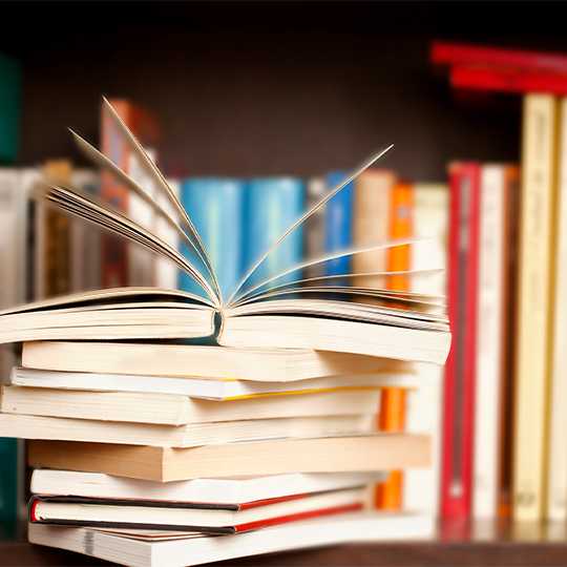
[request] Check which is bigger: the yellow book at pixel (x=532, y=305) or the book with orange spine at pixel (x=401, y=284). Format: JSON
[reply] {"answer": "yellow book"}
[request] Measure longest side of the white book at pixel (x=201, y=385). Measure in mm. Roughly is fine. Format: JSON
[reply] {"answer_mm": 187}
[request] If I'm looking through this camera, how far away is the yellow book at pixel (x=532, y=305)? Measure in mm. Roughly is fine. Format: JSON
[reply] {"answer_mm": 589}
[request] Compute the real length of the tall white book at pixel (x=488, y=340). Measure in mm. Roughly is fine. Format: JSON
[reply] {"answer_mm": 203}
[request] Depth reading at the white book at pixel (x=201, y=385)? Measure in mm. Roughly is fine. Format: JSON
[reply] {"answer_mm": 475}
